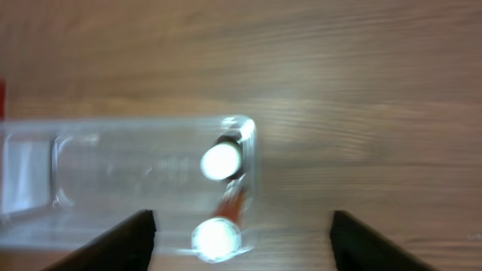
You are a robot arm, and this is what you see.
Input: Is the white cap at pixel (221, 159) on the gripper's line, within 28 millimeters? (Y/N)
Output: N
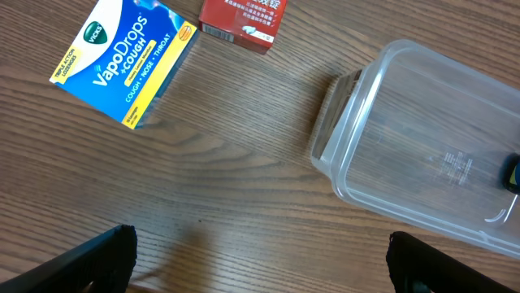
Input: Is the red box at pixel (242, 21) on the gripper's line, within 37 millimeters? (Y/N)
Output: N
